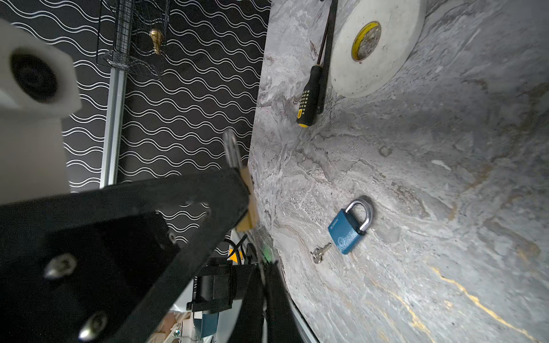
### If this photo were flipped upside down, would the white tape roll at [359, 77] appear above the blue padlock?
no

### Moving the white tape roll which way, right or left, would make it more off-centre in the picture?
right

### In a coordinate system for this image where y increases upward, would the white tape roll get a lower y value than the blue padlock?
no

